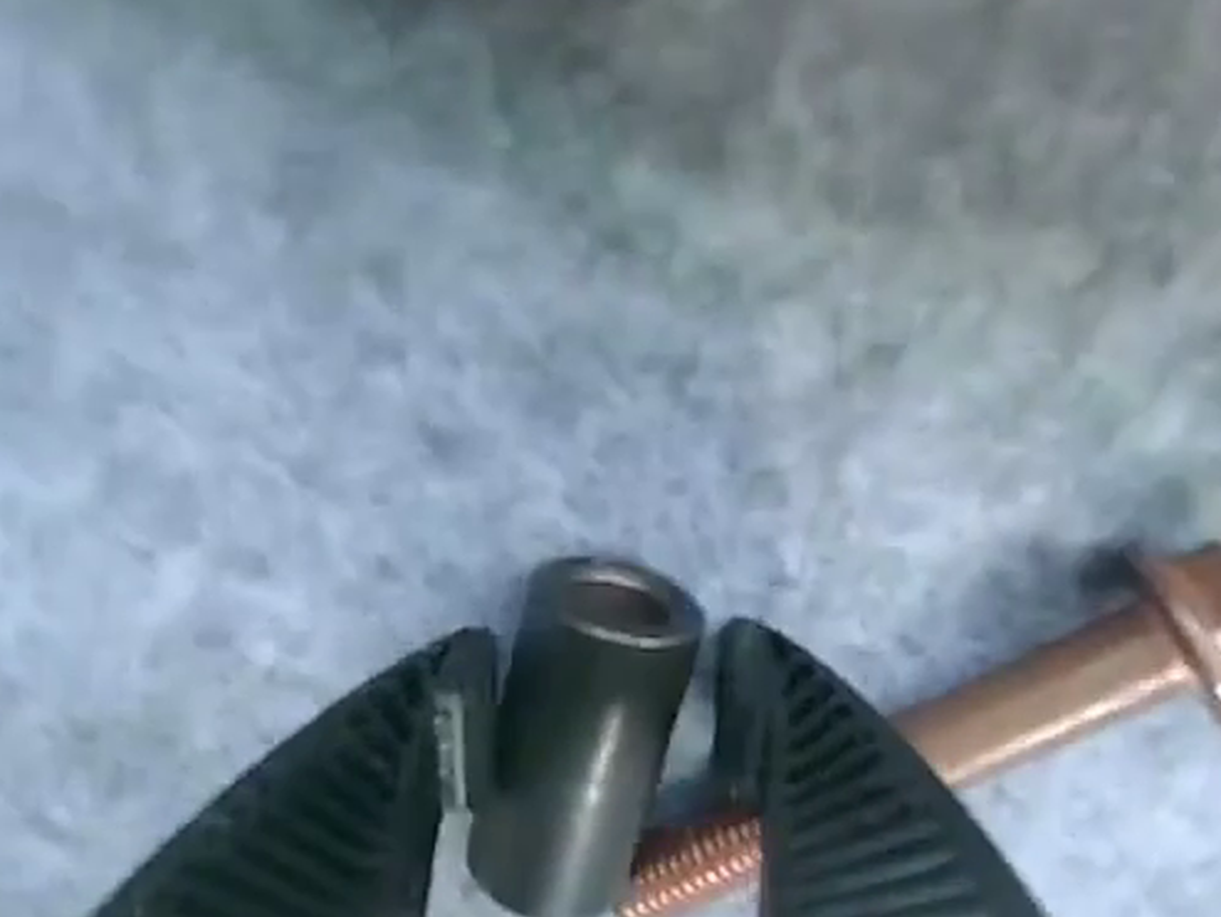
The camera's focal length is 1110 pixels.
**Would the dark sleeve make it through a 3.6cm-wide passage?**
yes

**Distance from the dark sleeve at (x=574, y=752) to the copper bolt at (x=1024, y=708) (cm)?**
Straight line: 5cm.

